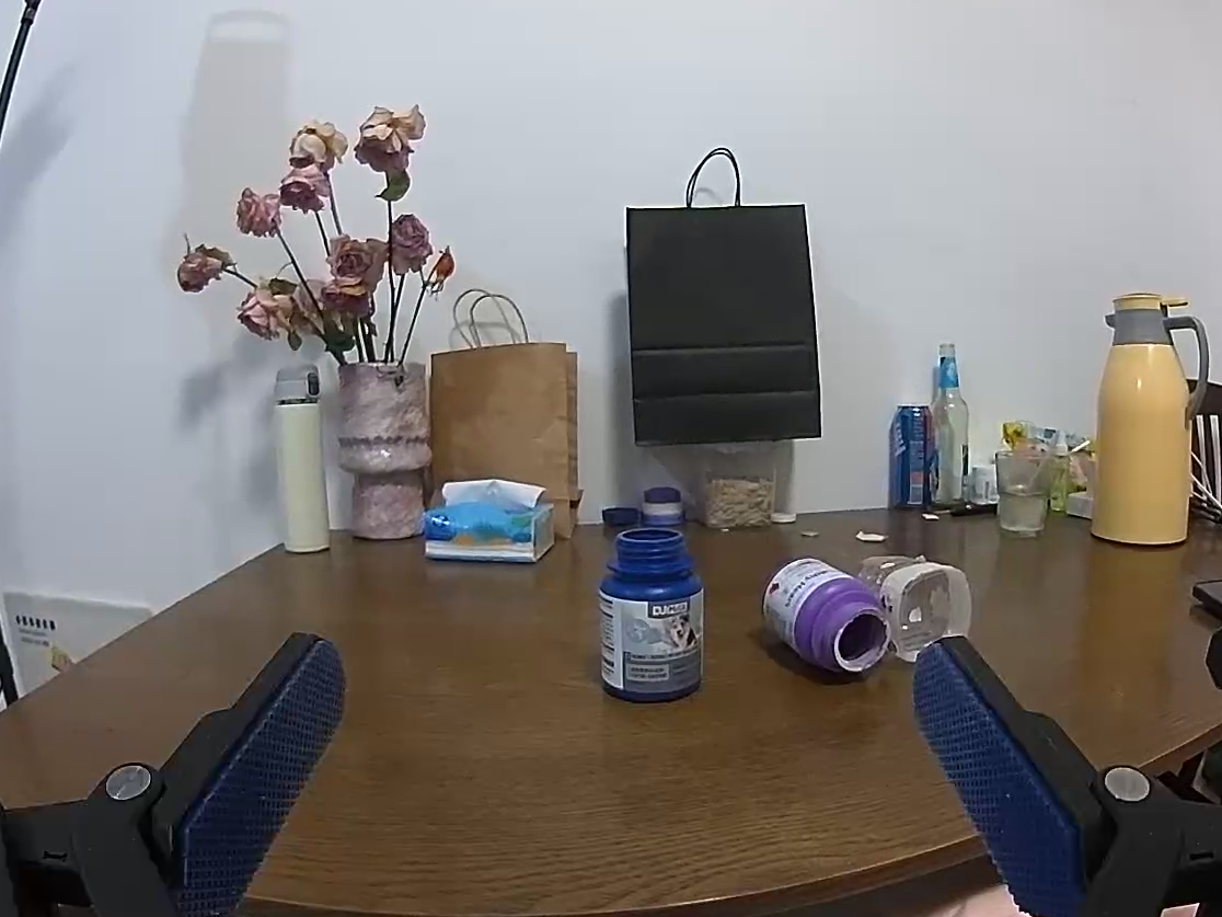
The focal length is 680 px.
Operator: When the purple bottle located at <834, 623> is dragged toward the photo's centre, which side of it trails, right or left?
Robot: right
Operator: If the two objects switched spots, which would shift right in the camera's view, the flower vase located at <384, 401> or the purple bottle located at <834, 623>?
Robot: the flower vase
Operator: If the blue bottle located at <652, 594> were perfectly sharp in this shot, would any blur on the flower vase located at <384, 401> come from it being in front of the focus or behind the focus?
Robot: behind the focus
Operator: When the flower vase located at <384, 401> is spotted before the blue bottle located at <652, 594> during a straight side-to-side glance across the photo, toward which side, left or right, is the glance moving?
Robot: right
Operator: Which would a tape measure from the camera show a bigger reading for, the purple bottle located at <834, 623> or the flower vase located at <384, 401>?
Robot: the flower vase
